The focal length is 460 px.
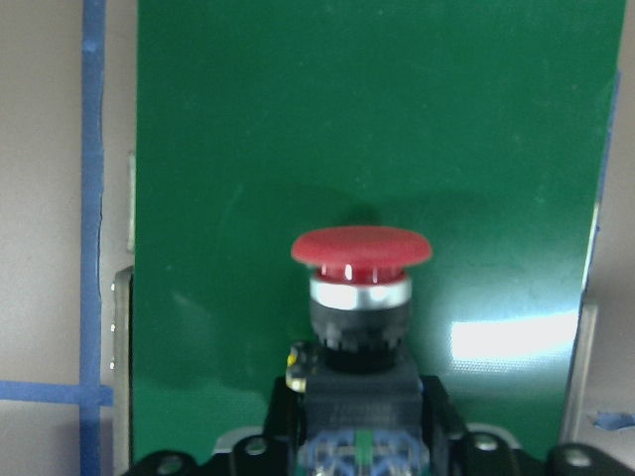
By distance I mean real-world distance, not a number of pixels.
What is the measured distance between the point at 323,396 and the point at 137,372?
2.74 inches

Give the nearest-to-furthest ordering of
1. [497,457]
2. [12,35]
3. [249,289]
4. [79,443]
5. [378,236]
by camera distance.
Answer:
[497,457] < [378,236] < [249,289] < [12,35] < [79,443]

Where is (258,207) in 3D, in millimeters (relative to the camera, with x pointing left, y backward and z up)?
(20, -149, 10)

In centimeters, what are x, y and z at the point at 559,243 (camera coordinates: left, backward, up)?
(-7.9, -15.2, -0.1)

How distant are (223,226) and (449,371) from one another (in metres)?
0.091

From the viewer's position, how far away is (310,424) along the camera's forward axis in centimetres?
12.6

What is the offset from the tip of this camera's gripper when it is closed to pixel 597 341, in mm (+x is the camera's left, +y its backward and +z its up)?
(-130, -75, 5)

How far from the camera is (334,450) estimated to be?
0.126m

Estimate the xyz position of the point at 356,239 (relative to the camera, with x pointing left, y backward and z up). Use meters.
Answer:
(-0.010, -0.129, 0.000)

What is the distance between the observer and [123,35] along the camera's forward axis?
0.682 ft

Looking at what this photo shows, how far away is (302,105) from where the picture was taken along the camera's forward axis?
0.145 meters

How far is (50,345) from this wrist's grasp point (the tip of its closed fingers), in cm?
16.0

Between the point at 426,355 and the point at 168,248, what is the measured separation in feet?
0.306

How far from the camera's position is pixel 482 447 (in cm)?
11.3

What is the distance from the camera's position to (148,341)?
15.4 centimetres

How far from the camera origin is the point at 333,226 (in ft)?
0.494

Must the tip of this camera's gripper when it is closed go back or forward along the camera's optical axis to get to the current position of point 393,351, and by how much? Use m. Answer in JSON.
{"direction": "back", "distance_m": 0.026}

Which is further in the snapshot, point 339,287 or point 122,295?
point 122,295

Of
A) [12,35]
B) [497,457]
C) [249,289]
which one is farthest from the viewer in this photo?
[12,35]

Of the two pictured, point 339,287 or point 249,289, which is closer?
point 339,287

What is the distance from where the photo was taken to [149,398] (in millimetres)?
157

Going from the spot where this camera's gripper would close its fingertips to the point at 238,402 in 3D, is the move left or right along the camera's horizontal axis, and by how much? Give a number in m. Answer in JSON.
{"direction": "left", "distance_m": 0.037}

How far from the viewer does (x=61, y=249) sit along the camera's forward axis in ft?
0.723

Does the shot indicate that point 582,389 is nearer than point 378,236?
No

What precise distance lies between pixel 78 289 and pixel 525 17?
21.9 cm

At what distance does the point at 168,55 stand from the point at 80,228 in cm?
11.5

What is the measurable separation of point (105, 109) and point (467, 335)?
0.184 metres
